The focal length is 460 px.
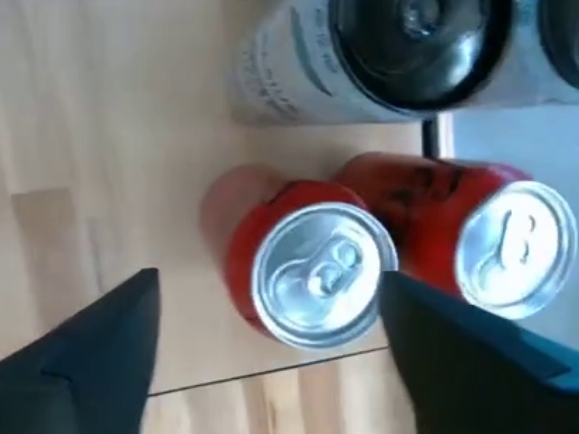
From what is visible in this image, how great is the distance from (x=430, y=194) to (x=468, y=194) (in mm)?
18

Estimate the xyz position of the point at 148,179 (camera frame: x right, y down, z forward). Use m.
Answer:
(-0.083, -0.022, 0.259)

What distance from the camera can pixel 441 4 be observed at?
0.402 feet

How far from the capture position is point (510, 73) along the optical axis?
0.137 meters

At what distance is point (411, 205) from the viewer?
0.670 feet

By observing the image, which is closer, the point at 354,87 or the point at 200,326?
the point at 354,87

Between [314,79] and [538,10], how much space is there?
0.063 m

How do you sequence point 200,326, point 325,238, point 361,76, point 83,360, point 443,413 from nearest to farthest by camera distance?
point 83,360 → point 443,413 → point 361,76 → point 325,238 → point 200,326

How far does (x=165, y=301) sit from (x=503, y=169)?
19.5cm

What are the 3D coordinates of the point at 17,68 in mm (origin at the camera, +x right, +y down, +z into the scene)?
(-169, -93, 265)

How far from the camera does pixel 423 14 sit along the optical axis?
12.1 cm

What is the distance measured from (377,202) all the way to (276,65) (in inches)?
3.76

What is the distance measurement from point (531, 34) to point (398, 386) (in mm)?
321

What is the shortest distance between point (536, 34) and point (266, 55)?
85mm

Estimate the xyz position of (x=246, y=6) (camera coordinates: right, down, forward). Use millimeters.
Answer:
(-25, -121, 257)

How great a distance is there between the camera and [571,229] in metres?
0.189

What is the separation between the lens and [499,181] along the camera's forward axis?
0.177 metres

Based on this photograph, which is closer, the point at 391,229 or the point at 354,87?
the point at 354,87

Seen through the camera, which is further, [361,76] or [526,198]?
[526,198]

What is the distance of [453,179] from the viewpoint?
0.623 feet

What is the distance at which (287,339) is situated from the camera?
0.165 metres

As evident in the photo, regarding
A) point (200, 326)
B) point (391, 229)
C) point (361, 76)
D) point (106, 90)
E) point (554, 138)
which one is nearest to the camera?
point (361, 76)

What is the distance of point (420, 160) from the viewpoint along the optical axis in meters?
0.227
